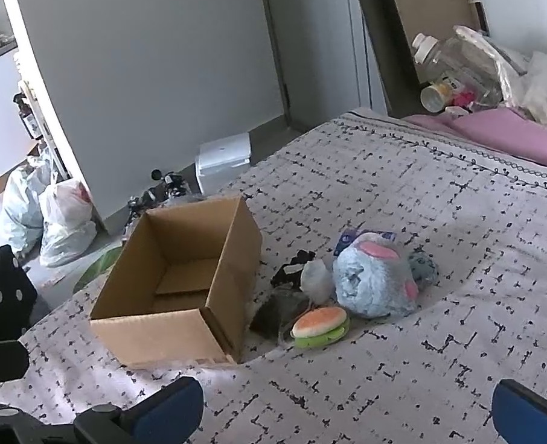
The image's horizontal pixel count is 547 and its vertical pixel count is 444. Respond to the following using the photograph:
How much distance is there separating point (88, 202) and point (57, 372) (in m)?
1.155

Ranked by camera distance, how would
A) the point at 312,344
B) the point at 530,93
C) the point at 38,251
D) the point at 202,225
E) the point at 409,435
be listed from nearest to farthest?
the point at 409,435 → the point at 312,344 → the point at 202,225 → the point at 530,93 → the point at 38,251

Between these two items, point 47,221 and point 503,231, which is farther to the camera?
point 47,221

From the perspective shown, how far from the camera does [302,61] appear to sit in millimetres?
1750

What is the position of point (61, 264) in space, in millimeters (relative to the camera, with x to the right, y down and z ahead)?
(-807, 138, 1570)

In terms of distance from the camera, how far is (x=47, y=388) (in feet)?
1.706

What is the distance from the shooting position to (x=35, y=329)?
60.8 centimetres

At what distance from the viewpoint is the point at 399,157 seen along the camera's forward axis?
2.383 ft

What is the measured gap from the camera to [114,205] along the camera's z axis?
5.378 feet

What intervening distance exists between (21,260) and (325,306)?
1.570 meters

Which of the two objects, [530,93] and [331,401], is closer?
[331,401]

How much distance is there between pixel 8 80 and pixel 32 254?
118.6 centimetres

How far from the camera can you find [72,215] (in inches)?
60.38

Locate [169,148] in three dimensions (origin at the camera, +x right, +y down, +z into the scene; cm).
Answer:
(-40.4, -28.6, 170.5)

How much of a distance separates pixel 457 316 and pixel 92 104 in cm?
139.7

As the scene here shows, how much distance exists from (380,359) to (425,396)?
0.062m

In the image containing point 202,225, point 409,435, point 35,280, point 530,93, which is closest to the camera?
point 409,435

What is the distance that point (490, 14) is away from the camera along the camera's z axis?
1.023 meters

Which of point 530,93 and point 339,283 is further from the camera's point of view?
point 530,93

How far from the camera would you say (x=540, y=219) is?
1.754 ft

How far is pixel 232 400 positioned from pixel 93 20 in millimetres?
1359

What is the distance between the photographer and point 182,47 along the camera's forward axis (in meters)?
1.574

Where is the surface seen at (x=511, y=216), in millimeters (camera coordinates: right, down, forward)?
(322, -14, 557)
